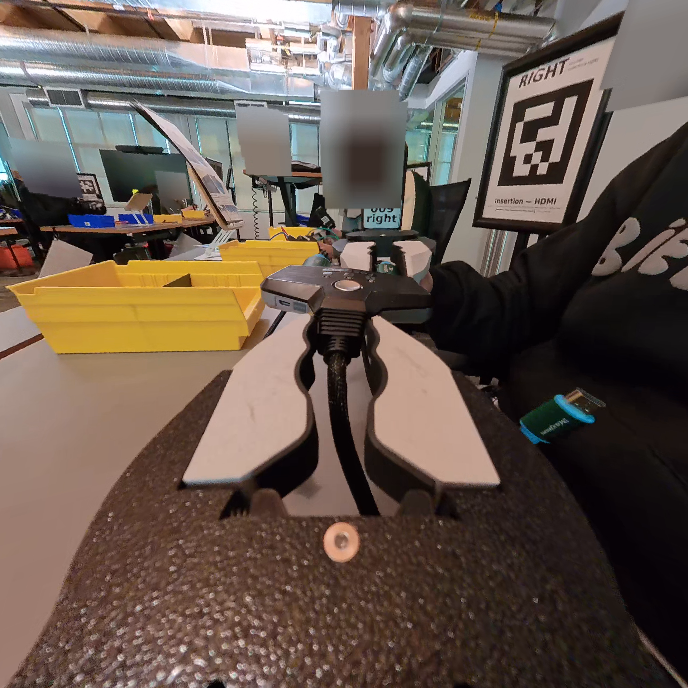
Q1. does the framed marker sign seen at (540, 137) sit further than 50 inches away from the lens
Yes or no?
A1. no

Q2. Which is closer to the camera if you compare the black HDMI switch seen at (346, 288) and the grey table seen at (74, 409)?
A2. the black HDMI switch

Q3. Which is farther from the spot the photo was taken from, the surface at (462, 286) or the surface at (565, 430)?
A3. the surface at (462, 286)

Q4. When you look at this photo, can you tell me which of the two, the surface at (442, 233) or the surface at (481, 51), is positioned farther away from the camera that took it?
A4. the surface at (481, 51)

